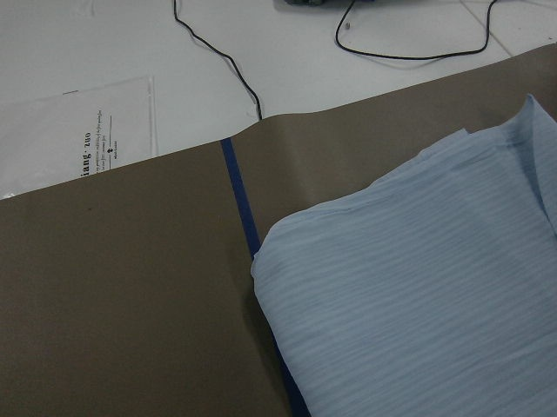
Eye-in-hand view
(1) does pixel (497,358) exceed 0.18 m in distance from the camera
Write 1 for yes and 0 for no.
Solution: 1
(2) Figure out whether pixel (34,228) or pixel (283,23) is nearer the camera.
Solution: Pixel (34,228)
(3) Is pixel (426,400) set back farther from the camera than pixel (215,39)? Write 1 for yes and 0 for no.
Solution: 0
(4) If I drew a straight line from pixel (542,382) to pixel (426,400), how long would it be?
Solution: 0.07 m
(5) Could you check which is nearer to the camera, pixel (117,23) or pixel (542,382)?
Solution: Pixel (542,382)
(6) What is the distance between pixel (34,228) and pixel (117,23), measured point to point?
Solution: 0.48 m
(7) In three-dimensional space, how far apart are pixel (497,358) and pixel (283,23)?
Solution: 0.57 m
